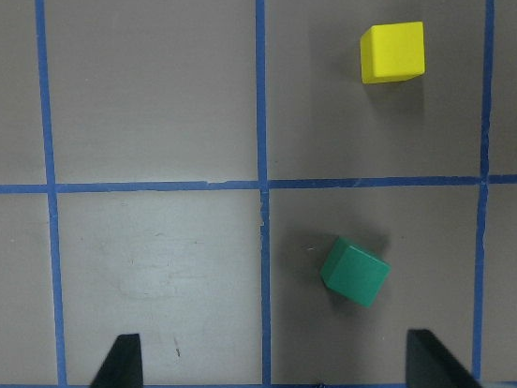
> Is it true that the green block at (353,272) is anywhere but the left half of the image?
yes
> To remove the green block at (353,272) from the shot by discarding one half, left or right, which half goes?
right
